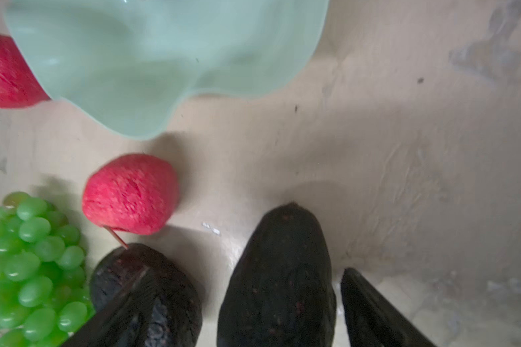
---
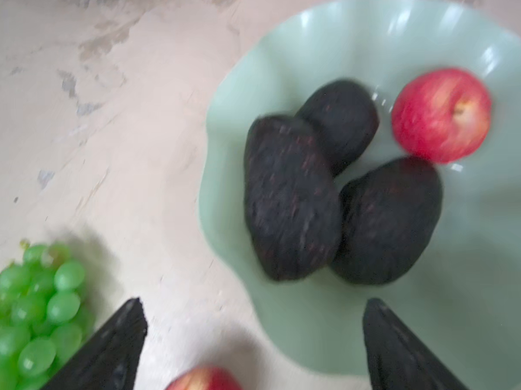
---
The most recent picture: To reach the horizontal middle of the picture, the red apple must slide left.
